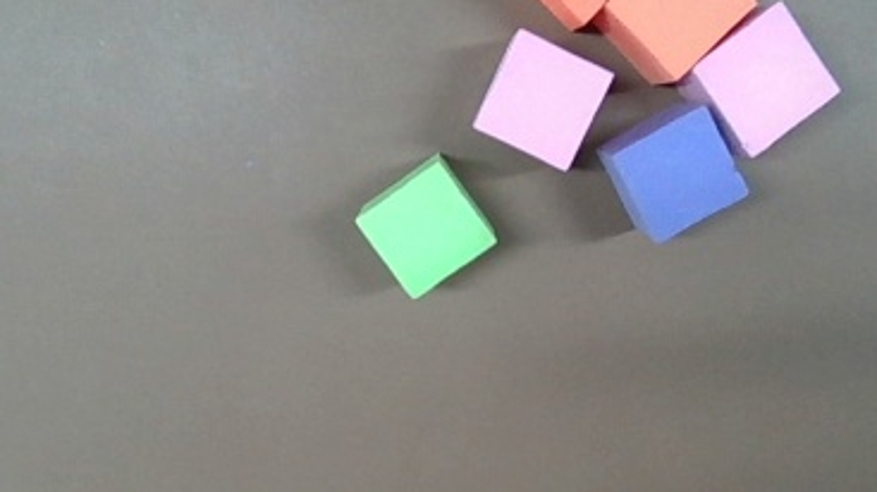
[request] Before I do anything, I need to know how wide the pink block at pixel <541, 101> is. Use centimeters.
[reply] Width-wise, the pink block at pixel <541, 101> comes in at 5.8 cm.
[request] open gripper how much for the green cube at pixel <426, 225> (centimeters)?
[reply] The estimated width of the green cube at pixel <426, 225> is 6.1 cm.
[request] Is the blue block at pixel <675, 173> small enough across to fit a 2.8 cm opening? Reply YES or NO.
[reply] NO.
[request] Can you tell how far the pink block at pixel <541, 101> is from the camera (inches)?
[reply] The range from the camera to the pink block at pixel <541, 101> is 20.6 in.
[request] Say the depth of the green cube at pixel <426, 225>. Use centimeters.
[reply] Measured from the camera, the green cube at pixel <426, 225> is 54.2 cm away.
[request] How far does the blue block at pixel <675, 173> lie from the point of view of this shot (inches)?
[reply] From the viewpoint of this photo, the blue block at pixel <675, 173> is 20.9 in away.
